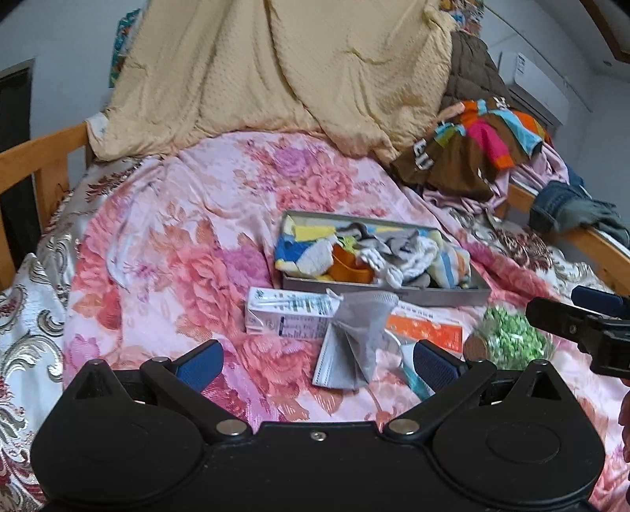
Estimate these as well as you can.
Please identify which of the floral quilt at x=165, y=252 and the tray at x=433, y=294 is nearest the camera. the floral quilt
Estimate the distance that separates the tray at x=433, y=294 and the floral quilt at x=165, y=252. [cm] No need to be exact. 37 centimetres
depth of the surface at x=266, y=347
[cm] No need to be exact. 29 centimetres
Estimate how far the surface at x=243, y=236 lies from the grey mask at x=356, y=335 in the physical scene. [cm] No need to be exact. 29 centimetres
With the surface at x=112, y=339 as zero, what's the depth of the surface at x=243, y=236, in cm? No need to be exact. 28 centimetres
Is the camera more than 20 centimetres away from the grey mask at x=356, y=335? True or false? true
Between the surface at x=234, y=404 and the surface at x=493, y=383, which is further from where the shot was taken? the surface at x=234, y=404
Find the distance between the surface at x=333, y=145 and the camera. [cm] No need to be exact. 83 centimetres
